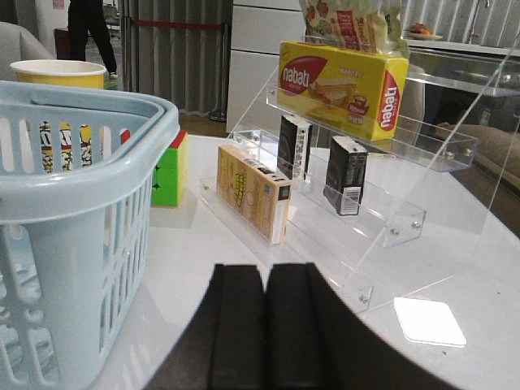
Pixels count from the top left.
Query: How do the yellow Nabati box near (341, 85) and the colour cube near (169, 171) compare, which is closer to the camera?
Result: the yellow Nabati box
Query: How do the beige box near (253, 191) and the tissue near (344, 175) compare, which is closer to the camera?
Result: the tissue
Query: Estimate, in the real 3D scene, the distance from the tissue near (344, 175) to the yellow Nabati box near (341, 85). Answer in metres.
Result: ~0.127 m
